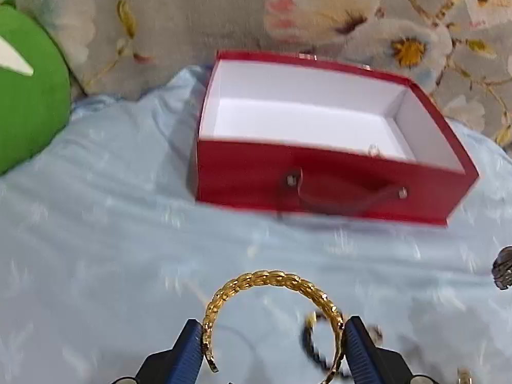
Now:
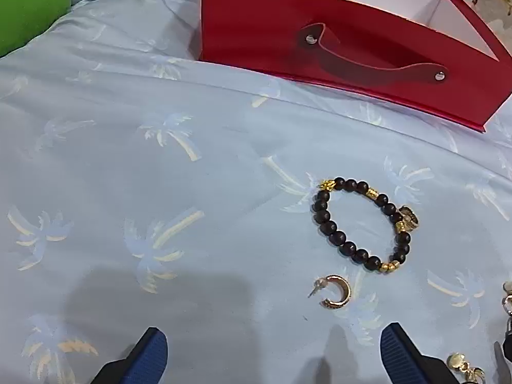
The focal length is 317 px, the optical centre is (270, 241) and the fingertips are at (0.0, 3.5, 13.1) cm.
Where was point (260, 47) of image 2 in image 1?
[249, 187]
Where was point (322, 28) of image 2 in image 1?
[300, 173]
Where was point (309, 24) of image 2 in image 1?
[289, 168]
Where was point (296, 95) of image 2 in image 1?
[282, 235]
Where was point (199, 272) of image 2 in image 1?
out of view
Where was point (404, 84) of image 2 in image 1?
[372, 205]
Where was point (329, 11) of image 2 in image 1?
[306, 156]
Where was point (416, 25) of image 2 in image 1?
[380, 159]
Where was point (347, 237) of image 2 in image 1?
[327, 358]
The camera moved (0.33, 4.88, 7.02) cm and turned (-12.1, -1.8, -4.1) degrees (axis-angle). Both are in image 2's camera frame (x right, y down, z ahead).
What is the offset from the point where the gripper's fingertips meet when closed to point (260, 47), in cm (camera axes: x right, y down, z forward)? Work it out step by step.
In image 1: (249, 187)
Lens distortion: too large to triangulate
Depth ≈ 24.5 cm
Right of the camera ≈ -0.9 cm
Down from the camera ≈ -17.3 cm
Offset = (right, down, depth) − fingertips = (-0.9, -17.3, 24.5) − (0.0, 3.5, 13.1) = (-0.9, -20.8, 11.4) cm
Between the fingers? no
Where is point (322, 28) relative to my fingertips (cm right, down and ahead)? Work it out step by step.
In image 1: (300, 173)
Lens distortion: too large to triangulate
Depth ≈ 21.7 cm
Right of the camera ≈ 4.3 cm
Down from the camera ≈ -17.6 cm
Offset = (right, down, depth) − fingertips = (4.3, -17.6, 21.7) − (0.0, 3.5, 13.1) = (4.3, -21.1, 8.6) cm
Between the fingers? no
